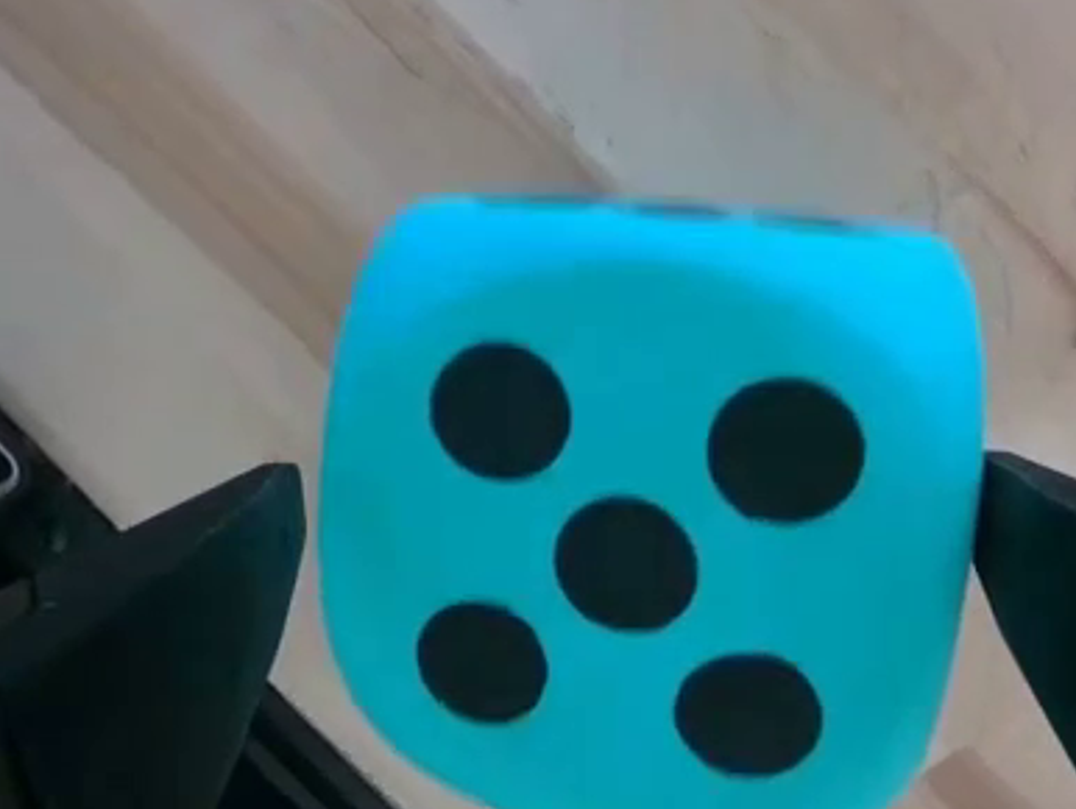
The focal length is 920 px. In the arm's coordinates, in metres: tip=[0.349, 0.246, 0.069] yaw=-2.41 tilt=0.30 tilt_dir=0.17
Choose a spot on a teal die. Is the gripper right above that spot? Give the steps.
Teal die: pixel (645, 514)
Where the gripper would land: (660, 511)
Error right in the picture ≈ -0.002 m
Error up in the picture ≈ 0.001 m
Picture right, in the arm's axes = (cos(yaw), sin(yaw)) = (cos(-2.41), sin(-2.41)) = (-0.744, -0.668)
Picture up, in the arm's axes = (-sin(yaw), cos(yaw)) = (0.668, -0.744)
Move = error right × picture right + error up × picture up = -0.002 × (-0.744, -0.668) + 0.001 × (0.668, -0.744) = (0.002, 0.001) m
New position = tip + move = (0.349, 0.246) + (0.002, 0.001) = (0.351, 0.247) m
Length of the move = √(0.002² + 0.001²) = 0.002 m
Lined up (within 0.02 m)? 0.002 < 0.02, so yes
